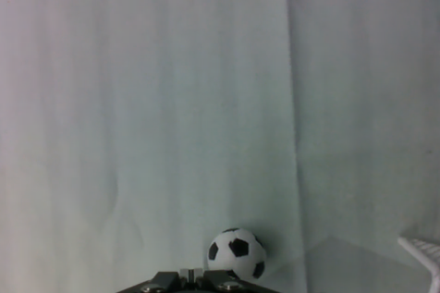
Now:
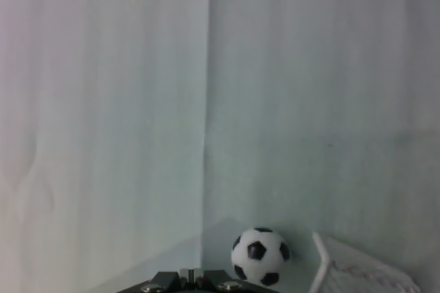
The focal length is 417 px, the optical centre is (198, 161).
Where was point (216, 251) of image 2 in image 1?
[320, 273]
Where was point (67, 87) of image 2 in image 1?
[145, 121]
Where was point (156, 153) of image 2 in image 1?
[246, 179]
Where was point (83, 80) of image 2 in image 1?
[161, 113]
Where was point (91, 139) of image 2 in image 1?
[175, 171]
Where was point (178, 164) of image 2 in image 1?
[271, 188]
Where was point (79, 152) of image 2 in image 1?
[165, 186]
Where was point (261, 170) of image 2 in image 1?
[358, 185]
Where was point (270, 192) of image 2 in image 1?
[370, 206]
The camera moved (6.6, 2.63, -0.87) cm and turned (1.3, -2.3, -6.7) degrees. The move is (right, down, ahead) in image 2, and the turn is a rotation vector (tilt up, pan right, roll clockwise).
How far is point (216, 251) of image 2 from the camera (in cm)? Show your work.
Match in image 1: (320, 273)
Lens distortion: small
Without the rotation = (320, 273) rotated by (-1.3, 2.3, 6.7) degrees = (324, 299)
Shift in x = 324 - 216 = 108 px
Pixels from centre = 324 - 198 = 126 px
Depth = (focal length * move right - pixels from centre * move ahead) / shift = (417 * 6.6 - 126 * (-0.87)) / 108 = (2752.2 - (-109.62)) / 108 = 2861.82 / 108 = 26.5 cm
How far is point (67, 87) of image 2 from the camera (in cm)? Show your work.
Match in image 1: (145, 121)
Lens distortion: small
Without the rotation = (145, 121) rotated by (-1.3, 2.3, 6.7) degrees = (166, 126)
Shift in x = 166 - 67 = 99 px
Pixels from centre = 166 - 198 = -32 px
Depth = (focal length * move right - pixels from centre * move ahead) / shift = (417 * 6.6 - (-32) * (-0.87)) / 99 = (2752.2 - 27.84) / 99 = 2724.36 / 99 = 27.5 cm
